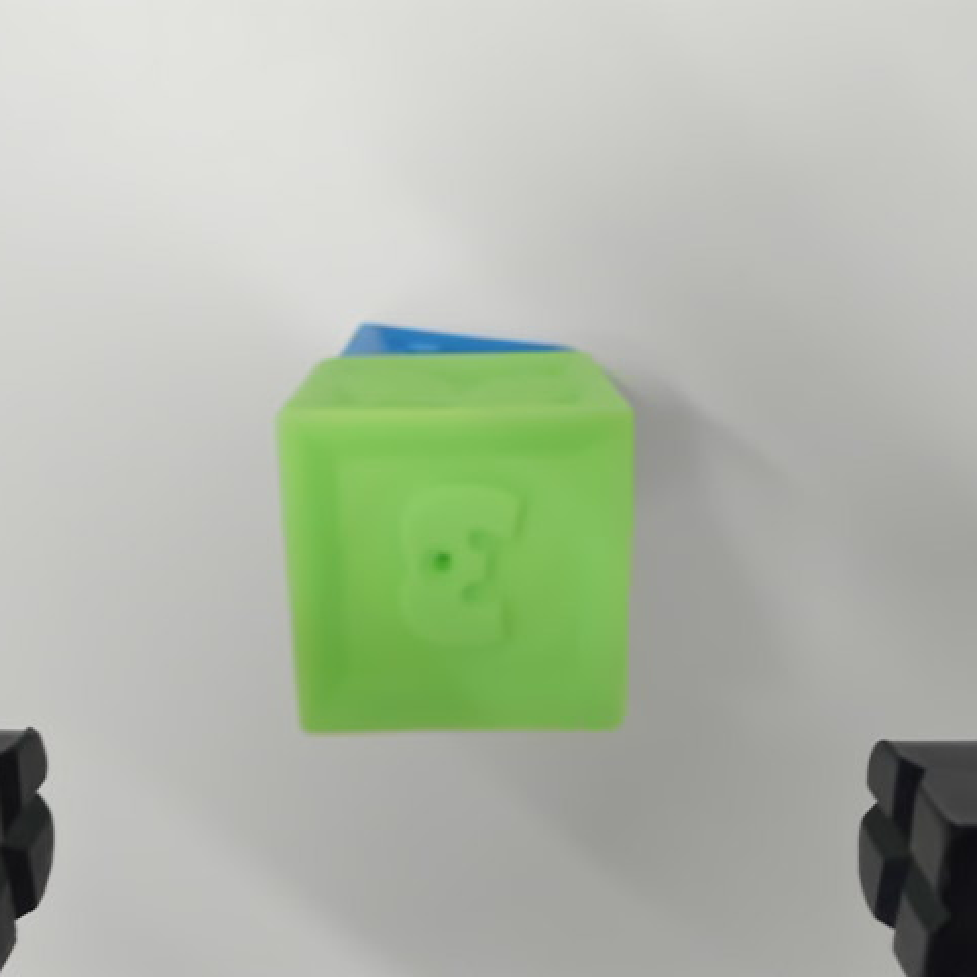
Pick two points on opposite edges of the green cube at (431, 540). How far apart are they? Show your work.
True size: about 5.4 cm
Edges: (288, 542), (630, 539)
Size in the image = sqrt((630 - 288)^2 + (542 - 539)^2) = 342 px
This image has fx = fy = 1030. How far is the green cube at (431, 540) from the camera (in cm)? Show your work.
Distance from the camera = focal length * true size / size in the image = 1030 * 5.4 / 342 = 16.3 cm
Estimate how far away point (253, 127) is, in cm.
24.1
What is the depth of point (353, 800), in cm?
29.3
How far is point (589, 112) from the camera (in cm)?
24.1
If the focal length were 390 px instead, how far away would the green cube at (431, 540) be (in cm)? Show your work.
Distance from the camera = focal length * true size / size in the image = 390 * 5.4 / 342 = 6.2 cm
